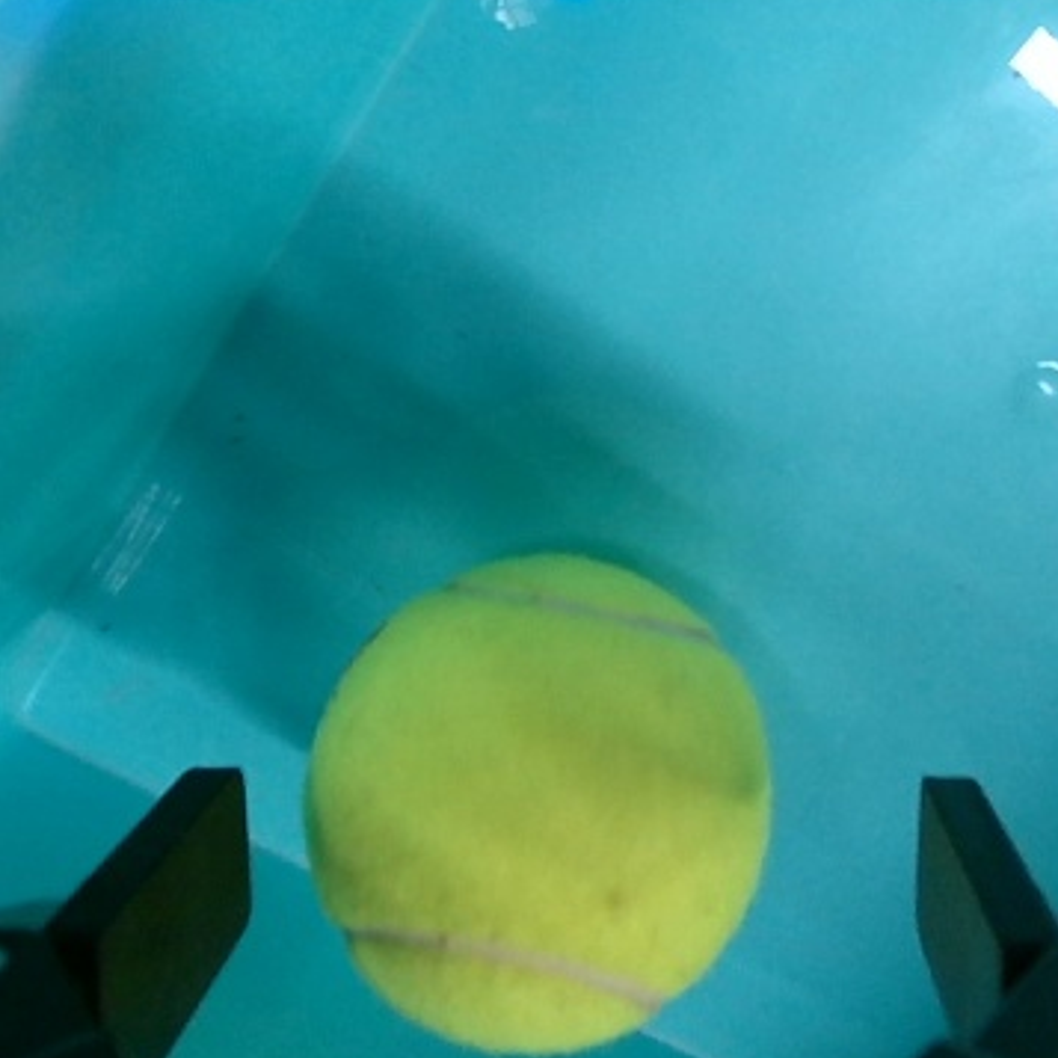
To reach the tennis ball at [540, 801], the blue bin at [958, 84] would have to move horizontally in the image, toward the left.
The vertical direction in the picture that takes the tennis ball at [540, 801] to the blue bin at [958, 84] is up.
